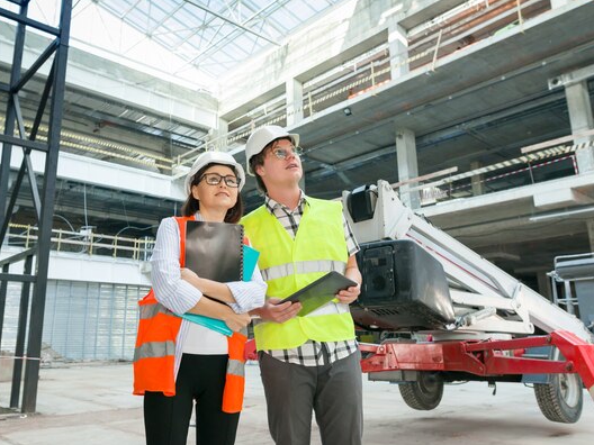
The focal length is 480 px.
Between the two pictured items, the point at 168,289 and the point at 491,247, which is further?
the point at 491,247

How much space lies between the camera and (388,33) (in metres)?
17.7

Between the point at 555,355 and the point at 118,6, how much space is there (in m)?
22.2

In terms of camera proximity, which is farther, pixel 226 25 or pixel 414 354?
pixel 226 25

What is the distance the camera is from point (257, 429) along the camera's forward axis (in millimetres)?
5113

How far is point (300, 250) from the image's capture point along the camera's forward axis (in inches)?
77.2

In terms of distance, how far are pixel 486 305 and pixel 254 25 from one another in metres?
19.2

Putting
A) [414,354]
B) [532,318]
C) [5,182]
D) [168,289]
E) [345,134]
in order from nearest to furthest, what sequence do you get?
[168,289]
[414,354]
[532,318]
[5,182]
[345,134]

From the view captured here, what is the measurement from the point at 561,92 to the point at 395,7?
6561mm

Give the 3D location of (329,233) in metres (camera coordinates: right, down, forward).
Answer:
(0.13, 0.04, 2.00)

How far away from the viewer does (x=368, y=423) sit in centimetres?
545

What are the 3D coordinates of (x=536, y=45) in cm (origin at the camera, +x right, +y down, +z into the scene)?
(633, -469, 1299)

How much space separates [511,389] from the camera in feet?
29.5

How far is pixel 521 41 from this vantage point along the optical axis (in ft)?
41.9

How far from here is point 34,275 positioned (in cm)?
638

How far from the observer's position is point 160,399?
5.17ft

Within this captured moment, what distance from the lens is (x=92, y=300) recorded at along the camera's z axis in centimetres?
1856

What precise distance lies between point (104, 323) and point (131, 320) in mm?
1128

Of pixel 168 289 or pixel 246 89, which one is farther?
pixel 246 89

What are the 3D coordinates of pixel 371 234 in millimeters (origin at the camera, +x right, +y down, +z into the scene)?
(641, 102, 4162)

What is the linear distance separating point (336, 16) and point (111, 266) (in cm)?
1353

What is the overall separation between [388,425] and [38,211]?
5.33 metres

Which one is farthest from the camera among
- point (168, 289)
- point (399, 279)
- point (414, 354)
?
point (414, 354)
